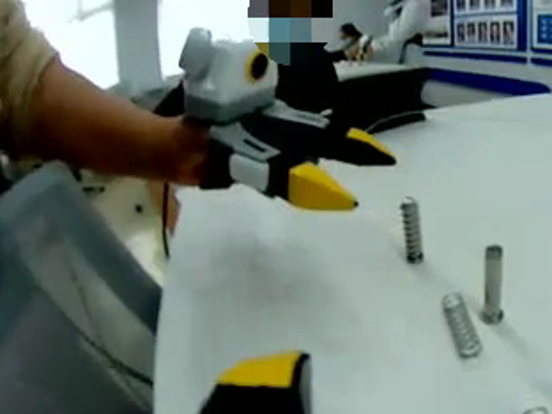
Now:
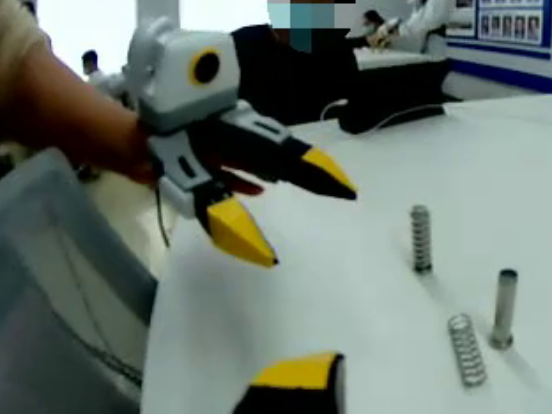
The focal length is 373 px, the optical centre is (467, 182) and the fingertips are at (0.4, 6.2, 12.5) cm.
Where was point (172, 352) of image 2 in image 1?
[180, 351]
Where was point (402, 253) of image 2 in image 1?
[394, 245]
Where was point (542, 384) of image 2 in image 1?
[534, 352]
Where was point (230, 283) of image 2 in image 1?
[231, 284]
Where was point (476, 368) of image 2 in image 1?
[471, 341]
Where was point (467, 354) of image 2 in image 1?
[462, 329]
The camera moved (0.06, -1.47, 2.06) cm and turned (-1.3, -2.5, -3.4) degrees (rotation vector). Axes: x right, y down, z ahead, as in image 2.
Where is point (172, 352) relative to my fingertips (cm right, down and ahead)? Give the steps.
Same point in image 1: (180, 351)
Lens distortion: too large to triangulate
Estimated depth: about 18.1 cm
Right of the camera: about -21.0 cm
Down from the camera: about 12.1 cm
Offset = (right, down, depth) - fingertips = (-21.0, 12.1, 18.1) - (0.4, 6.2, 12.5) = (-21.4, 5.9, 5.6) cm
Is that point where the fingertips would close? no
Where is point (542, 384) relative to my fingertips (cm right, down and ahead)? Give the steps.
Same point in image 1: (534, 352)
Lens distortion: too large to triangulate
Estimated depth: about 19.6 cm
Right of the camera: about 4.4 cm
Down from the camera: about 12.1 cm
Offset = (right, down, depth) - fingertips = (4.4, 12.1, 19.6) - (0.4, 6.2, 12.5) = (4.0, 5.9, 7.1) cm
Is that point where the fingertips would close? no
